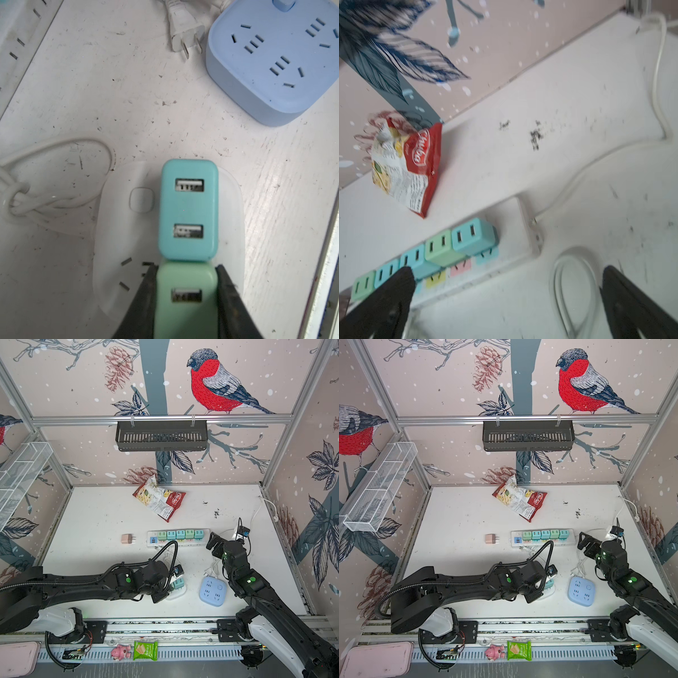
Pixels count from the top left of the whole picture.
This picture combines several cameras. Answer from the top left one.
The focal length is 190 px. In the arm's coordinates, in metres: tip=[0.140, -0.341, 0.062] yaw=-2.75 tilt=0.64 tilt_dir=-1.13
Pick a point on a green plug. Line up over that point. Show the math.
Green plug: at (185, 293)
Going straight down, the gripper lands at: (183, 275)
Offset right in the picture ~ 0.001 m
Offset up in the picture ~ -0.001 m
Picture right, in the arm's axes = (cos(yaw), sin(yaw)) = (cos(-2.75), sin(-2.75)) = (-0.924, -0.382)
Picture up, in the arm's axes = (-sin(yaw), cos(yaw)) = (0.382, -0.924)
Move = offset right * picture right + offset up * picture up = 0.001 * (-0.924, -0.382) + (-0.001) * (0.382, -0.924) = (-0.001, 0.001) m
Target = tip + move = (0.140, -0.341) + (-0.001, 0.001) = (0.139, -0.340) m
Length of the move = sqrt((-0.001)**2 + 0.001**2) = 0.001 m
Already lined up (within 0.02 m)? 0.001 < 0.02, so yes
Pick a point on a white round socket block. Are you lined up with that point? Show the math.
White round socket block: at (121, 234)
Going straight down, the gripper lands at: (183, 275)
Offset right in the picture ~ -0.042 m
Offset up in the picture ~ 0.014 m
Picture right, in the arm's axes = (cos(yaw), sin(yaw)) = (cos(-2.75), sin(-2.75)) = (-0.924, -0.382)
Picture up, in the arm's axes = (-sin(yaw), cos(yaw)) = (0.382, -0.924)
Move = offset right * picture right + offset up * picture up = -0.042 * (-0.924, -0.382) + 0.014 * (0.382, -0.924) = (0.044, 0.003) m
Target = tip + move = (0.140, -0.341) + (0.044, 0.003) = (0.184, -0.338) m
Length of the move = sqrt(0.044**2 + 0.003**2) = 0.044 m
Lined up (within 0.02 m)? 0.044 >= 0.02, so no
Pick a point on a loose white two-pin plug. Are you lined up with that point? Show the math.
Loose white two-pin plug: at (184, 38)
Going straight down, the gripper lands at: (183, 275)
Offset right in the picture ~ 0.000 m
Offset up in the picture ~ 0.167 m
Picture right, in the arm's axes = (cos(yaw), sin(yaw)) = (cos(-2.75), sin(-2.75)) = (-0.924, -0.382)
Picture up, in the arm's axes = (-sin(yaw), cos(yaw)) = (0.382, -0.924)
Move = offset right * picture right + offset up * picture up = 0.000 * (-0.924, -0.382) + 0.167 * (0.382, -0.924) = (0.064, -0.154) m
Target = tip + move = (0.140, -0.341) + (0.064, -0.154) = (0.204, -0.495) m
Length of the move = sqrt(0.064**2 + (-0.154)**2) = 0.167 m
Lined up (within 0.02 m)? 0.167 >= 0.02, so no
